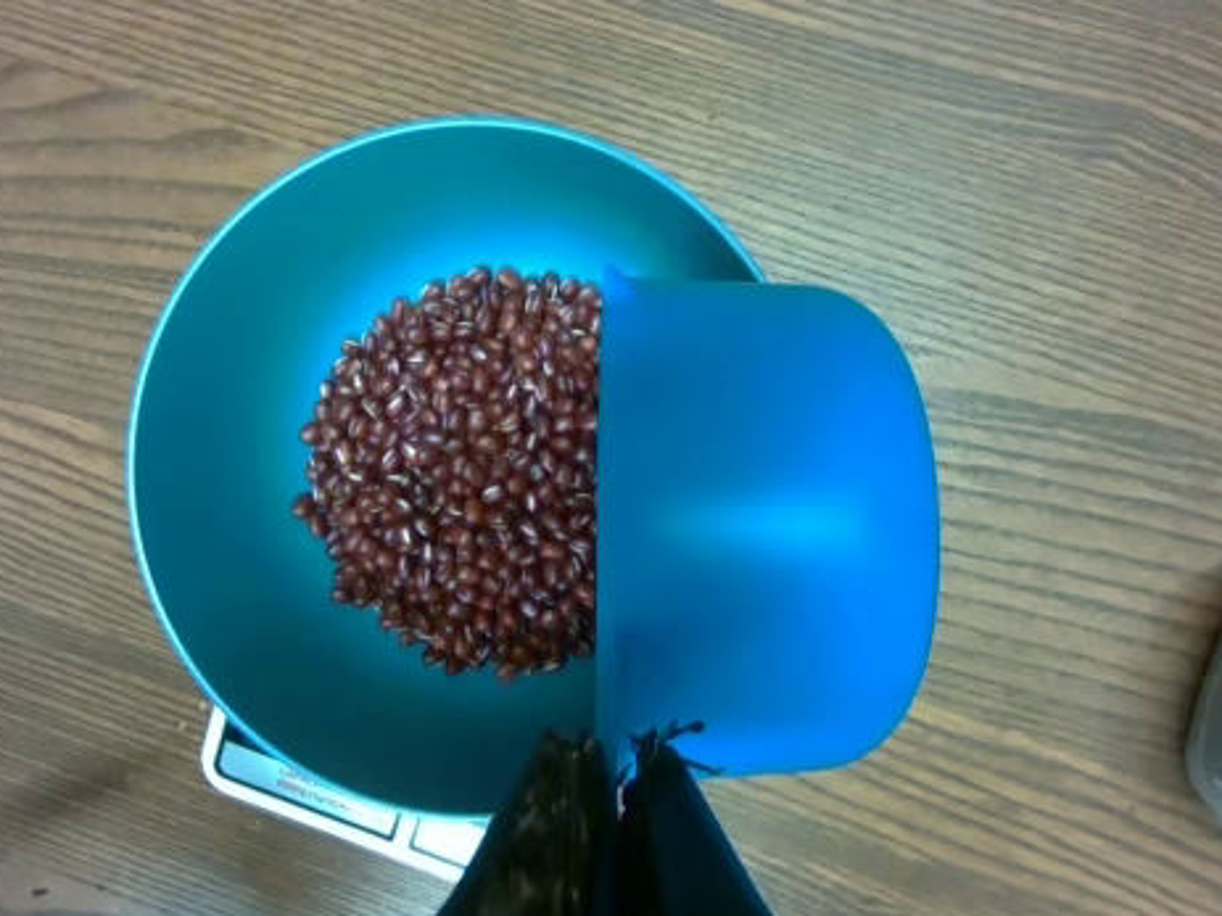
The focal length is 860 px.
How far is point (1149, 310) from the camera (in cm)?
29.5
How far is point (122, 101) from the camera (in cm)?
30.8
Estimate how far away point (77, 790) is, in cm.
31.4
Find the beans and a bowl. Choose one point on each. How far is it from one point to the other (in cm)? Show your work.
Beans: at (452, 476), depth ≈ 24.6 cm
Bowl: at (215, 397), depth ≈ 22.6 cm
Gap in the image plane ≈ 6.3 cm
Depth gap = 24.6 - 22.6 = 2.0 cm
Distance = √(gap in the image plane² + depth gap²) = √(6.3² + 2.0²) = 6.6 cm
